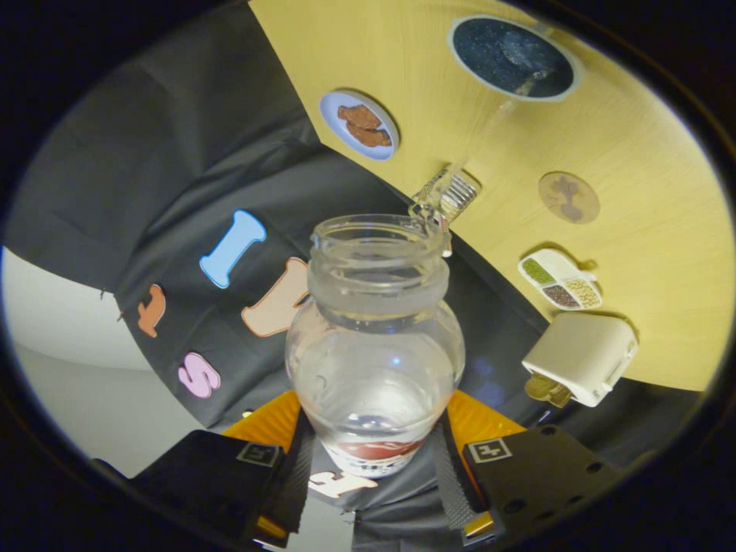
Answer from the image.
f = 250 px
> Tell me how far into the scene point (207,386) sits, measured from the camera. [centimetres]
The depth is 72.8 cm.
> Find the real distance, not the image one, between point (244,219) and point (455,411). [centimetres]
About 83.2 cm.
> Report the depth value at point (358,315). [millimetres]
It's roughly 72 mm from the lens.
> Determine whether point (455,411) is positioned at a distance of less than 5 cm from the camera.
no
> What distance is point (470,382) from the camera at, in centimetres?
Depth: 63.1 cm.
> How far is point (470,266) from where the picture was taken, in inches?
26.1 in from the camera.
